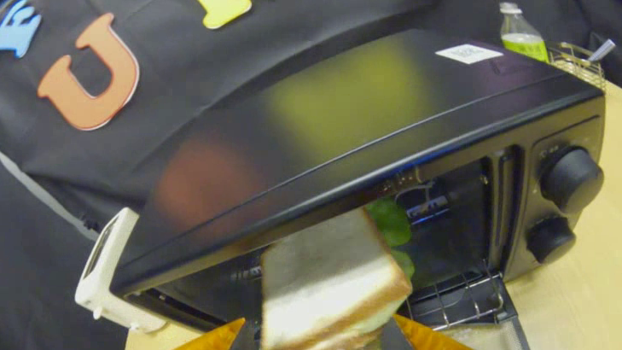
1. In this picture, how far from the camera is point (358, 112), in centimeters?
14.0
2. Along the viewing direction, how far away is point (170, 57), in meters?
0.500
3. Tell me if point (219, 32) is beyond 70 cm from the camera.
Nope
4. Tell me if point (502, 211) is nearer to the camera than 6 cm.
Nope
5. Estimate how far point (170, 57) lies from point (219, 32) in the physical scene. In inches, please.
4.9
